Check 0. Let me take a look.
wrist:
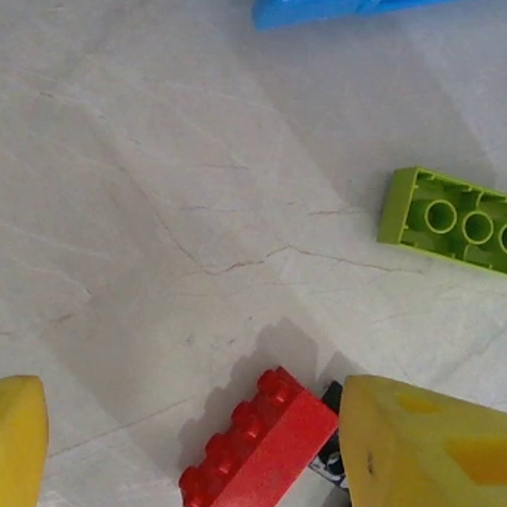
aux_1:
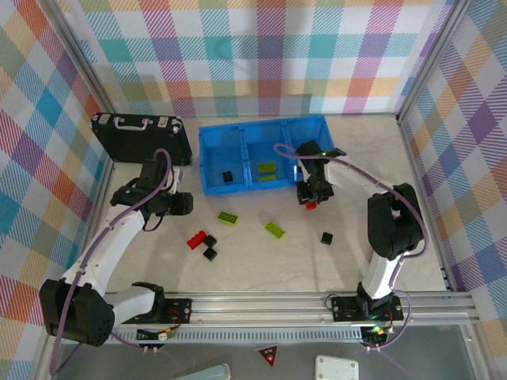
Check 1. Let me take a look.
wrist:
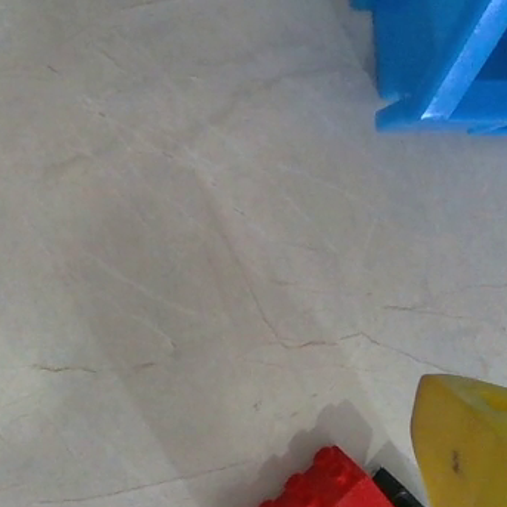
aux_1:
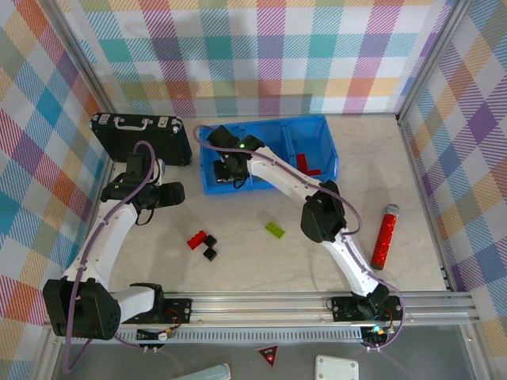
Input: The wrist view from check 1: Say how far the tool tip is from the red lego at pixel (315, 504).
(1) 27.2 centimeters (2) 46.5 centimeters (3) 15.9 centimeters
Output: (3) 15.9 centimeters
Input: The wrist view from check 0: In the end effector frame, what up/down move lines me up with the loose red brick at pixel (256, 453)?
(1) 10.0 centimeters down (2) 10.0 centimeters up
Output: (1) 10.0 centimeters down
